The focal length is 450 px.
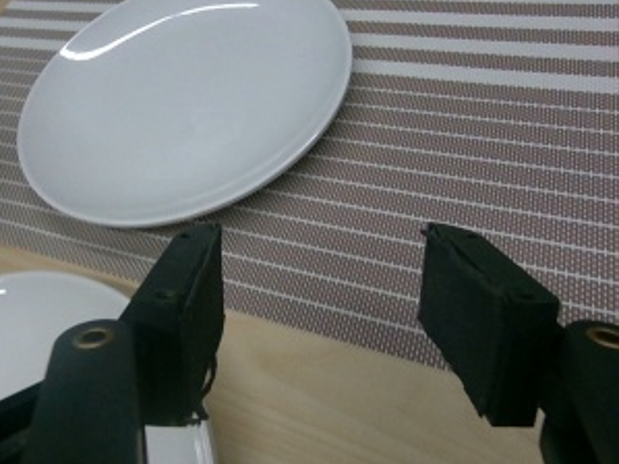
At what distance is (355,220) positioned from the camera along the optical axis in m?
0.21

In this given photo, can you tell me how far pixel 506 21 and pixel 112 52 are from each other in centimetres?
25.0

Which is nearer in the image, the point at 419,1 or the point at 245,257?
the point at 245,257

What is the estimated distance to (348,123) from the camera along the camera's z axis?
0.794 feet

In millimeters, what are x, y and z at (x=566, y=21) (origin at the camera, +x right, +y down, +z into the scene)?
(141, -116, 253)

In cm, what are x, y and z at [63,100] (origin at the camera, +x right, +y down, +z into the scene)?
(-15.7, -8.4, 27.7)

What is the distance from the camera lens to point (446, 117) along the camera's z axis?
0.23 metres

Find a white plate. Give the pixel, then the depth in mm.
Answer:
[177, 102], 269 mm

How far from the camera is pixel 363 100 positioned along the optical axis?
9.79 inches

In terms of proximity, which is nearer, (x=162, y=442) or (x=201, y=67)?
(x=162, y=442)

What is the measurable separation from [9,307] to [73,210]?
0.05 meters

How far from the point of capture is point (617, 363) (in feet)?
0.21

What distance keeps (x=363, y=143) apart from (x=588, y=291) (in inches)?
4.67

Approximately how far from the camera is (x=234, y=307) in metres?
0.20

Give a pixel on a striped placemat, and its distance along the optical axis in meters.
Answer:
(489, 110), 0.231 meters

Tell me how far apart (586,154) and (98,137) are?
0.26 metres

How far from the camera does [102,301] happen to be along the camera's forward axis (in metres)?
0.18

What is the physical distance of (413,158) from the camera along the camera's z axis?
0.22m

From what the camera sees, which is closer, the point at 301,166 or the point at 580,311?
the point at 580,311
